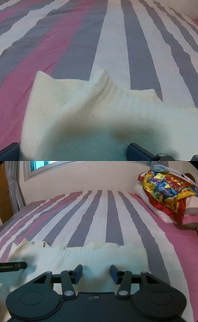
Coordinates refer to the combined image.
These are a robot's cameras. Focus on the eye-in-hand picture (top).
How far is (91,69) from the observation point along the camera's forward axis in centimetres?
23.5

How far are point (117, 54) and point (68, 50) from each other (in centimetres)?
8.2

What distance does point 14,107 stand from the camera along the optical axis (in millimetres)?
161

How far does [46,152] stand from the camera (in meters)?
0.112

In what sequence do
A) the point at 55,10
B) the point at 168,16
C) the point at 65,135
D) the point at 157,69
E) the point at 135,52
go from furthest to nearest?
1. the point at 168,16
2. the point at 55,10
3. the point at 135,52
4. the point at 157,69
5. the point at 65,135

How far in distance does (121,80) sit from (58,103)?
109 mm

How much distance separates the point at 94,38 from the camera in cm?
32.2

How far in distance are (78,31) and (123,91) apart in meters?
0.197

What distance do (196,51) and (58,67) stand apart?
375mm

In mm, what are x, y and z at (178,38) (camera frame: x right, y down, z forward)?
(230, -126, 437)

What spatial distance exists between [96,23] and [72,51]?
0.514ft

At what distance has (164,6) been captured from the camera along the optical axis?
2.757ft

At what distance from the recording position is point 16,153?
106 mm

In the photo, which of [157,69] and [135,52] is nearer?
[157,69]

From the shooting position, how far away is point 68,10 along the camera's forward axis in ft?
1.531

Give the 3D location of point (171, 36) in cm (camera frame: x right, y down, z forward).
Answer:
(20.7, -12.8, 43.3)

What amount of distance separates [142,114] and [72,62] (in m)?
0.124

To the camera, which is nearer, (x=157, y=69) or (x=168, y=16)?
(x=157, y=69)

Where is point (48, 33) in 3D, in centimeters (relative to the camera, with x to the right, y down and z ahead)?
(-9.9, -9.7, 31.6)

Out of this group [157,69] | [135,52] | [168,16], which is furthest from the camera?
[168,16]

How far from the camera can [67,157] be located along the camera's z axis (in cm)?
11.6

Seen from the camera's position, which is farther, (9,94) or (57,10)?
(57,10)

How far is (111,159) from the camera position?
0.410ft
